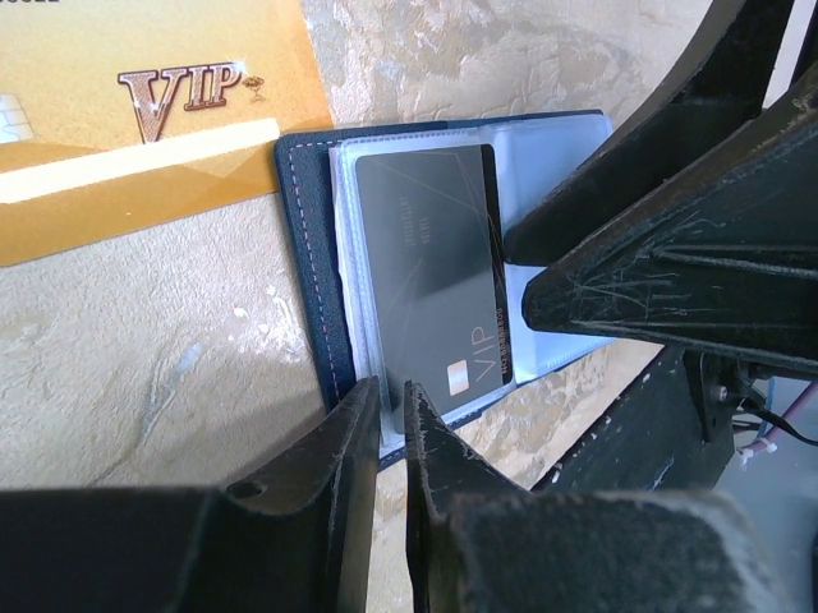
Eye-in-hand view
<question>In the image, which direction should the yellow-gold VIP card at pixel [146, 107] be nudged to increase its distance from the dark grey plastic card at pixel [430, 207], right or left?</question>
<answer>Left.</answer>
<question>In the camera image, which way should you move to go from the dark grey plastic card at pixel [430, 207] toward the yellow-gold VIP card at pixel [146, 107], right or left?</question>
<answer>Left.</answer>
